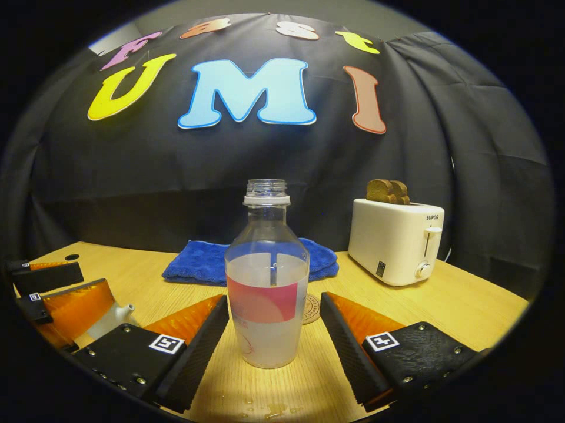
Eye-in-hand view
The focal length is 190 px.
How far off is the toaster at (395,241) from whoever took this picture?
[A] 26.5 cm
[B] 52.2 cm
A
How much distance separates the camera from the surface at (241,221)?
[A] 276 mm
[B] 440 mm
B
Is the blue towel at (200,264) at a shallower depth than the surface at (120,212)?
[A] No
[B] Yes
B
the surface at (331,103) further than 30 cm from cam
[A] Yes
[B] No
A
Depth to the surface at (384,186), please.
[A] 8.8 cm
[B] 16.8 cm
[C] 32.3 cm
C
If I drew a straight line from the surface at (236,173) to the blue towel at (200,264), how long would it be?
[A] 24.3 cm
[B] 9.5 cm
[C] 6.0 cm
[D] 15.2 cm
A
